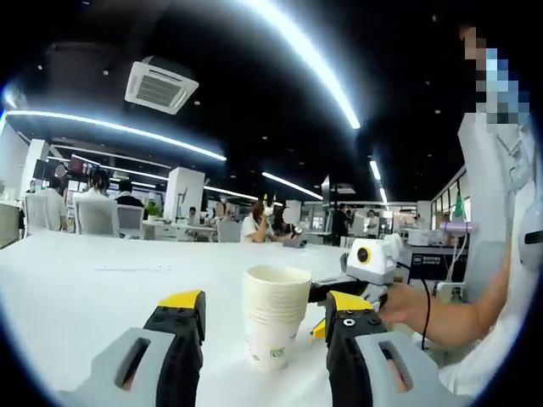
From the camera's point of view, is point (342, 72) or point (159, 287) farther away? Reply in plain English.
In terms of distance to the camera, between point (159, 287) and point (342, 72) the larger belongs to point (342, 72).
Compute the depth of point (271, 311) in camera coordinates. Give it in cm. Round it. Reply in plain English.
Seen from the camera, point (271, 311) lies at a depth of 16 cm.
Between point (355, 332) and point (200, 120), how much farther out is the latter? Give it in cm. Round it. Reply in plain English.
The distance from the camera to point (200, 120) exceeds that to point (355, 332) by 295 cm.
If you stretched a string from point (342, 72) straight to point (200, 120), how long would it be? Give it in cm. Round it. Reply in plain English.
Straight-line distance, point (342, 72) to point (200, 120): 267 cm.
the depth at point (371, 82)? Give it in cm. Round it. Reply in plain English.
Point (371, 82) is at a depth of 158 cm.
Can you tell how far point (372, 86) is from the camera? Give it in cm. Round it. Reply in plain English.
The camera sees point (372, 86) at a depth of 163 cm.
